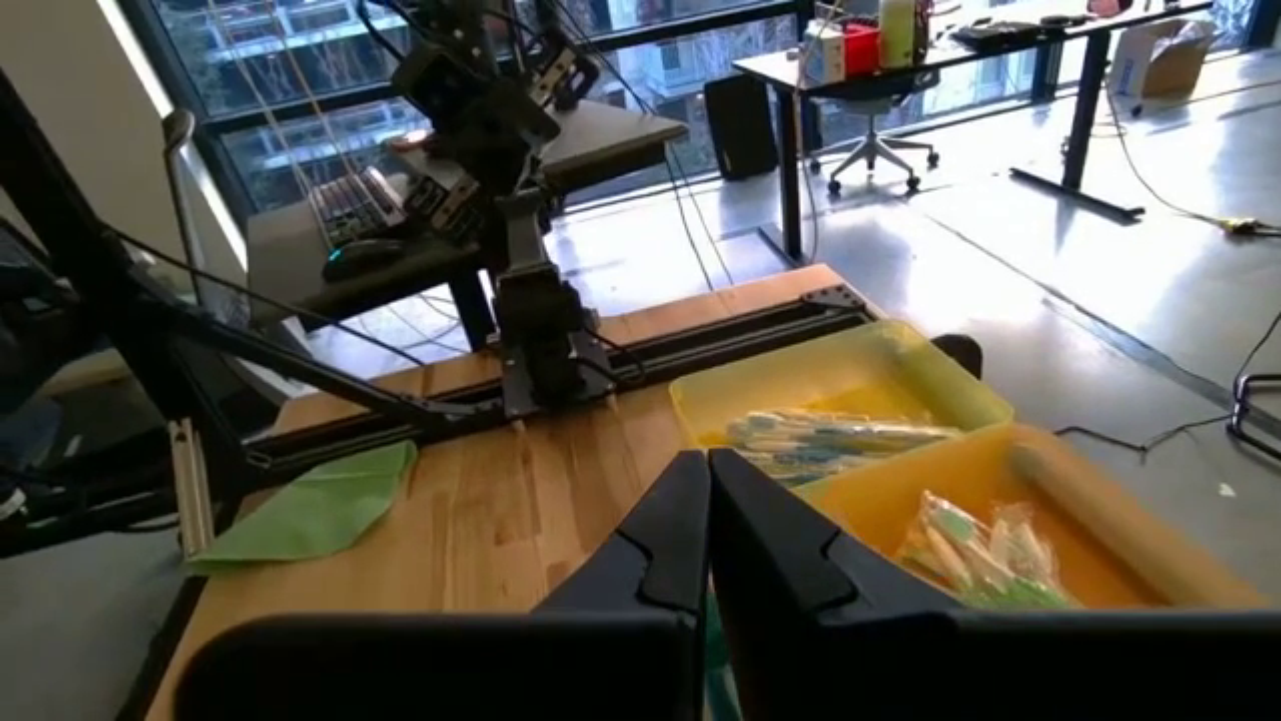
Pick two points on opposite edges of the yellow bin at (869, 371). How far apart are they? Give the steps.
Actual size ≈ 27.5 cm
Edges: (671, 392), (967, 372)
Apparent size = sqrt((967 - 671)^2 + (392 - 372)^2) = 297 px
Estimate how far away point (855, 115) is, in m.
3.707
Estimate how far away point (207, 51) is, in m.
3.086
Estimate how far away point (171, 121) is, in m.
1.372
